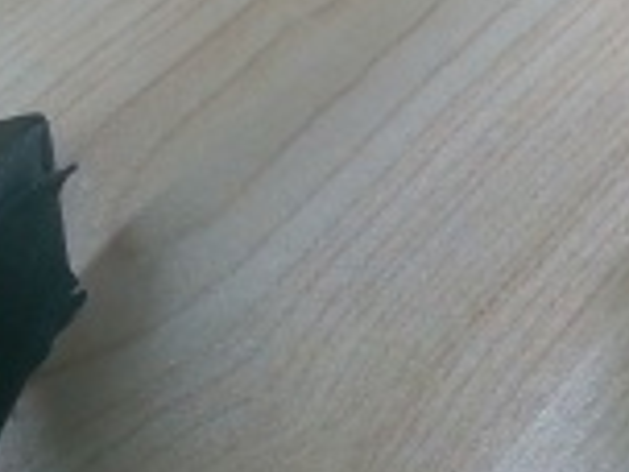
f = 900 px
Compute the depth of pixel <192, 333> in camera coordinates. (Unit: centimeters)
The camera is 10.7 centimeters from pixel <192, 333>.
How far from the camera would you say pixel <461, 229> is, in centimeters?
That's 11.0 centimeters.
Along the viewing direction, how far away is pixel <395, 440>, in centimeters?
It's about 10.2 centimeters away.
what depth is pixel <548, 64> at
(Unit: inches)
It's about 4.7 inches away.
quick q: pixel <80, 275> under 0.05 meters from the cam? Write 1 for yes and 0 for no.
0
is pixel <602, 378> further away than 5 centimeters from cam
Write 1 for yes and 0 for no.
1
